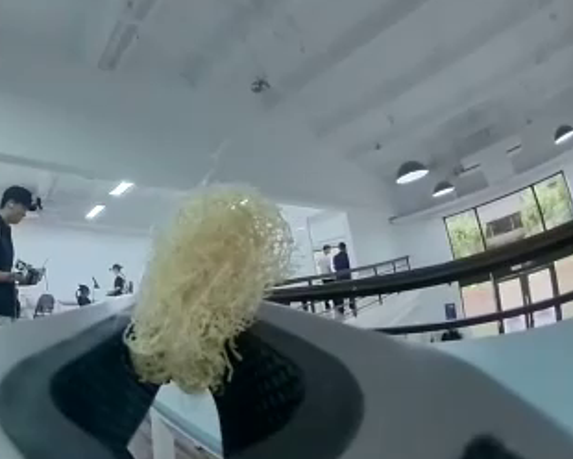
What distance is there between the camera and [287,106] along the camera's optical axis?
4.61 meters

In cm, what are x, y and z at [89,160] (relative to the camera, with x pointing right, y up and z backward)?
(-201.5, 66.1, -234.6)

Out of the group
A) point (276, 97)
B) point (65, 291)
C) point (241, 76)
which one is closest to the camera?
point (241, 76)

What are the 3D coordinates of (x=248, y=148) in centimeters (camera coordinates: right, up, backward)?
(-54.1, 121.6, -417.1)

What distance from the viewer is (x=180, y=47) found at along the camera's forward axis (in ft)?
8.90

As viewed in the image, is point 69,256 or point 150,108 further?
point 69,256

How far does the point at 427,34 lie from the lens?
356.6cm

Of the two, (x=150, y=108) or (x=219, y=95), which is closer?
(x=150, y=108)

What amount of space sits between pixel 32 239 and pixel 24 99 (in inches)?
189.55

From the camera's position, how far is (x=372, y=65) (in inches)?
159.29

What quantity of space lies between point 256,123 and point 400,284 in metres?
3.73

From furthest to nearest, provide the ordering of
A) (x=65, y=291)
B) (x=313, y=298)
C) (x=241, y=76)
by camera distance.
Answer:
(x=65, y=291) → (x=241, y=76) → (x=313, y=298)

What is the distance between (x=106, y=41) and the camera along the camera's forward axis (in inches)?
78.76

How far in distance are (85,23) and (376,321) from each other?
721.6 cm

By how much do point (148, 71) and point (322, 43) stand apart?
2421 millimetres

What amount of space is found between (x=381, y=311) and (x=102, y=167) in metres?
6.43

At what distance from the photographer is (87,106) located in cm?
227.9

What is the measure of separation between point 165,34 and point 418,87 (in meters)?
4.30

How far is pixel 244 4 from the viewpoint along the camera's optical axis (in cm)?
238.1

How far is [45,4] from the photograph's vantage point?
1389 millimetres

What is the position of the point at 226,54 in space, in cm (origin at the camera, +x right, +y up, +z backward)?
(-63.2, 215.4, -299.1)

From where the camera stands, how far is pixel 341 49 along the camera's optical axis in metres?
3.52

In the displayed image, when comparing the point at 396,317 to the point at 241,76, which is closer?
the point at 241,76
